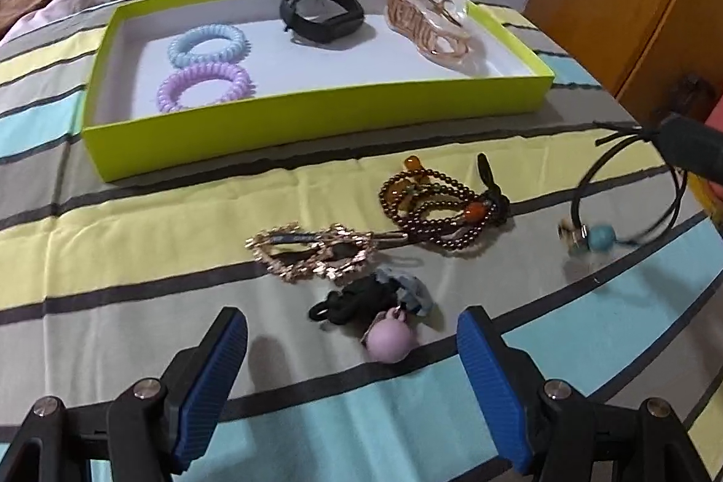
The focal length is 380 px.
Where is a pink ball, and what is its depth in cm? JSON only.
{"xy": [387, 339], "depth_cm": 11.8}
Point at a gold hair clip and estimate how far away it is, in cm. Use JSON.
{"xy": [313, 249], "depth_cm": 15.1}
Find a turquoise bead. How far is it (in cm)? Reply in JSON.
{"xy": [602, 238], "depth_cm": 13.9}
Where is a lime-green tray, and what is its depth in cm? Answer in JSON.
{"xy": [320, 123], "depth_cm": 18.0}
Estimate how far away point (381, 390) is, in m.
0.123
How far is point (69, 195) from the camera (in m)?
0.148
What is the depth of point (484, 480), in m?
0.105
